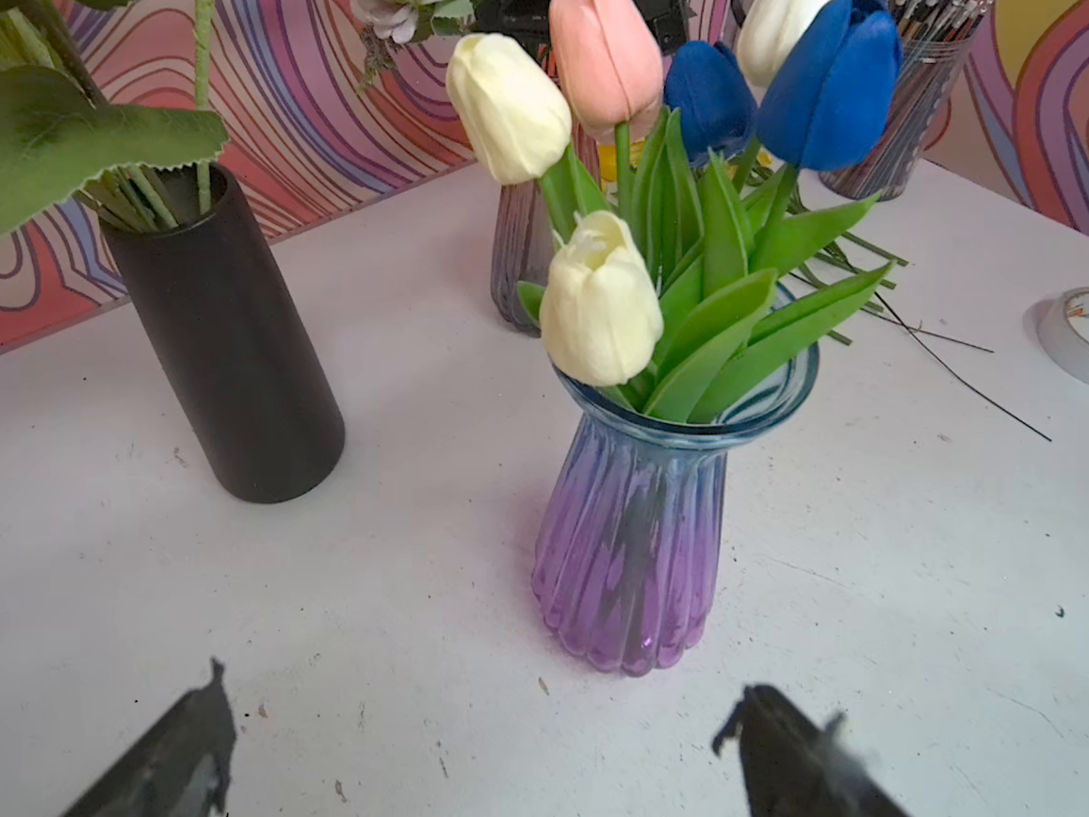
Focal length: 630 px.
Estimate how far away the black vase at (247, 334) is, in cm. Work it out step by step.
True size ≈ 8.1 cm
Edge pixels: (165, 372), (297, 312)
Size in pixels = sqrt((297 - 165)^2 + (372 - 312)^2) = 145 px
Depth = focal length * true size / size in pixels = 630 * 8.1 / 145 = 35.2 cm
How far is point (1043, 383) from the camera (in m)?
0.483
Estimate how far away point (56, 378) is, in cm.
54.7
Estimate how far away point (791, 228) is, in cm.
20.8
